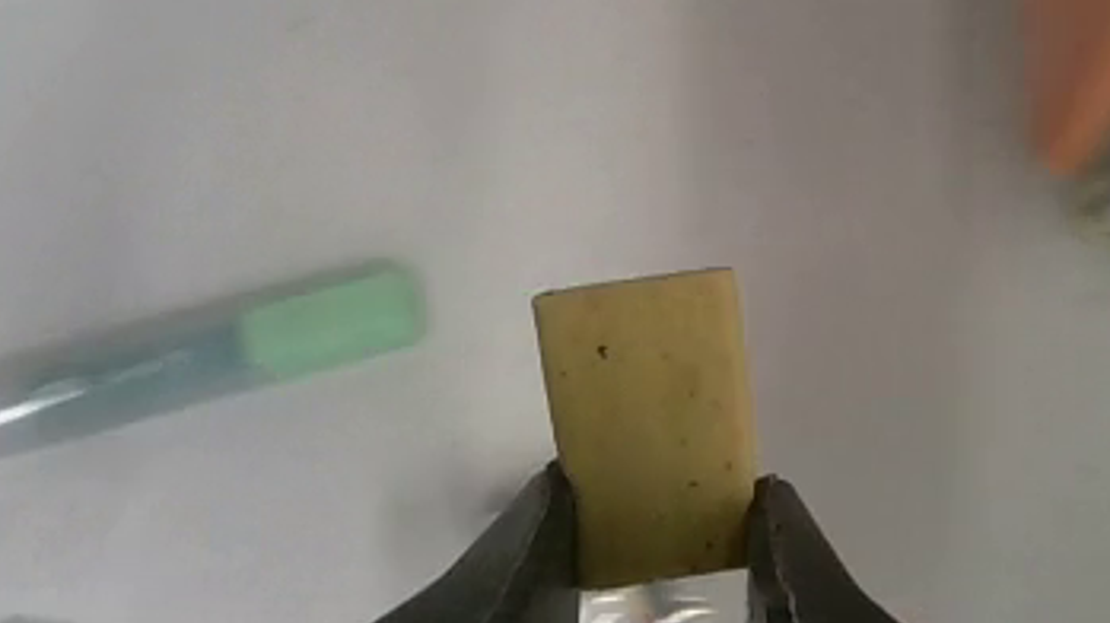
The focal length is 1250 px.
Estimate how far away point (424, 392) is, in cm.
34.1
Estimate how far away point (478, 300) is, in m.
0.35
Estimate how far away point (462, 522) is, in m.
0.34
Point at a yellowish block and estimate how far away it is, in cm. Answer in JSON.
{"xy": [644, 360], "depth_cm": 14.0}
